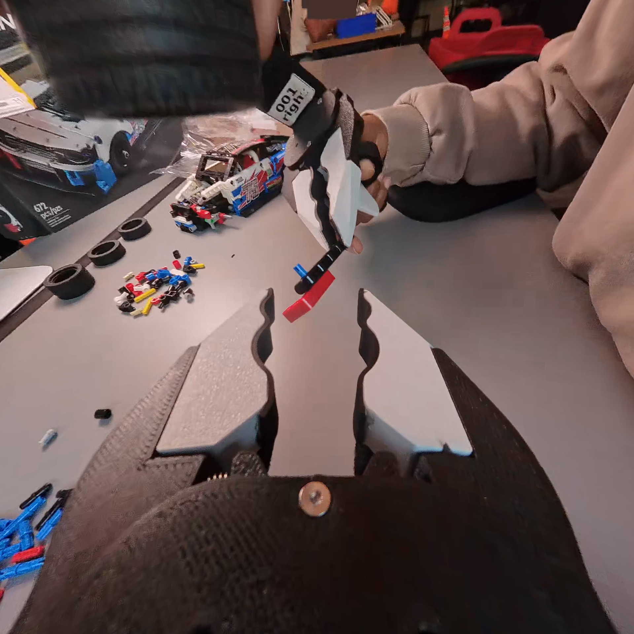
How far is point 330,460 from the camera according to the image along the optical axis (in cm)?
16.6

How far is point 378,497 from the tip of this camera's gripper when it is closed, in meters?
0.114

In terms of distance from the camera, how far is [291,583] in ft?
0.133

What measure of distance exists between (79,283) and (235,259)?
184 mm

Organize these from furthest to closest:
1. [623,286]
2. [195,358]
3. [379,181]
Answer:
1. [379,181]
2. [623,286]
3. [195,358]

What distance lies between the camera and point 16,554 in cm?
15.1

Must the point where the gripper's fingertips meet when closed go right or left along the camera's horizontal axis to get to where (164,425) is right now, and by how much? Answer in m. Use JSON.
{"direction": "left", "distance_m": 0.039}

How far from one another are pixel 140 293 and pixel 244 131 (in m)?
0.366

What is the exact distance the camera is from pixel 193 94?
8.4 cm

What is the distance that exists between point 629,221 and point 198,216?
431 mm

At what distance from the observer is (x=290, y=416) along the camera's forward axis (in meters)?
0.188

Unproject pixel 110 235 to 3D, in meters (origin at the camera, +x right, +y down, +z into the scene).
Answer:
(-0.325, -0.127, 0.418)

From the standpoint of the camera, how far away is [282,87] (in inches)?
8.96

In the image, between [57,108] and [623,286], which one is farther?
[57,108]

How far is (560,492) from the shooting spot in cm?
14.1

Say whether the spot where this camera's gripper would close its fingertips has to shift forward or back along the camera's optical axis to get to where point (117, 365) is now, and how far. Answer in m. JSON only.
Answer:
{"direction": "forward", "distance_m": 0.087}

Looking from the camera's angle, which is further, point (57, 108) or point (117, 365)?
point (57, 108)

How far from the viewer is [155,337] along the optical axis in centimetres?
25.7

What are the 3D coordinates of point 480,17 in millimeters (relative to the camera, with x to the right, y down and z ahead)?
(612, -1120, 994)

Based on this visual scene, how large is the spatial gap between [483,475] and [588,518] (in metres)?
0.141

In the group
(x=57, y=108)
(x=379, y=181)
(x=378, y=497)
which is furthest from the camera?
(x=57, y=108)

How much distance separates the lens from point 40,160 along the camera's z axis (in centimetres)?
41.4

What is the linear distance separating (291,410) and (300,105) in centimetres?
27.0

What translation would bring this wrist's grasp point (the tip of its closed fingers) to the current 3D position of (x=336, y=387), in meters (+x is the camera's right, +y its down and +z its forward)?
(0.014, 0.067, 0.046)

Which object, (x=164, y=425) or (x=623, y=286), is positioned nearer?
(x=164, y=425)

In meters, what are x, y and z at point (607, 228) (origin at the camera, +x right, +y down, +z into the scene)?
(0.213, -0.065, 0.195)

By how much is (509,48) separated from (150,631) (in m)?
1.244
